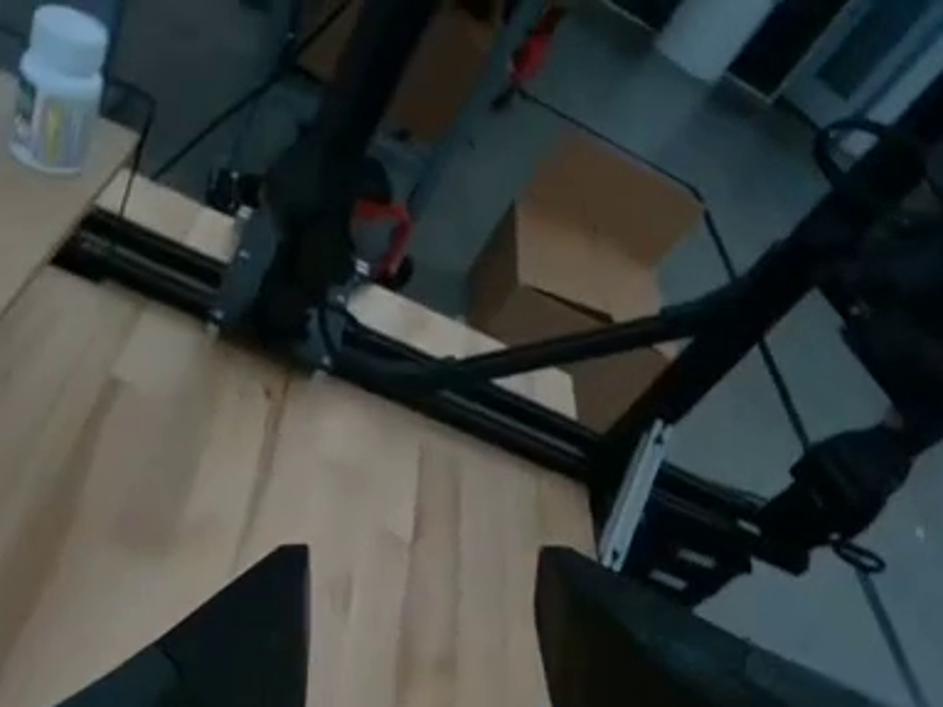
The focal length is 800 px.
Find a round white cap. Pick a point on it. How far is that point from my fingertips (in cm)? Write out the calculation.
Where the fingertips would meet: at (436, 590), depth ≈ 11.0 cm
Round white cap: at (70, 52), depth ≈ 49.4 cm
Ahead = object depth - fingertip depth = 49.4 - 11.0 = 38.4 cm
Right of the fingertips ≈ -19.2 cm
Down from the fingertips ≈ -26.7 cm
Distance = √(ahead² + right² + down²) = √(38.4² + (-19.2)² + (-26.7)²) = 50.6 cm
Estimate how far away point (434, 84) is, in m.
2.492
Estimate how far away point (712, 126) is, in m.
5.290
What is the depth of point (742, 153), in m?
5.173
